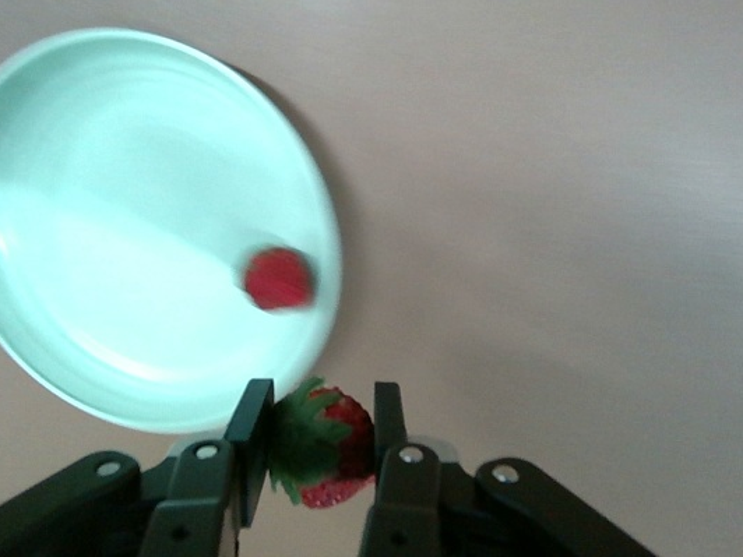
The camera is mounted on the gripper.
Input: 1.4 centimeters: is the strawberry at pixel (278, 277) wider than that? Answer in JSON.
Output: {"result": true}
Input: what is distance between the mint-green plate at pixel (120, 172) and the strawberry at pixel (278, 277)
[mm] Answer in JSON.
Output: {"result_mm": 100}
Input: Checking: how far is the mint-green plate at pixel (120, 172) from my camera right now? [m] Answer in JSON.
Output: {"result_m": 0.27}
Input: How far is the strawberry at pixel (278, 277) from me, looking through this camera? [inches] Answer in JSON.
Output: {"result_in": 10}
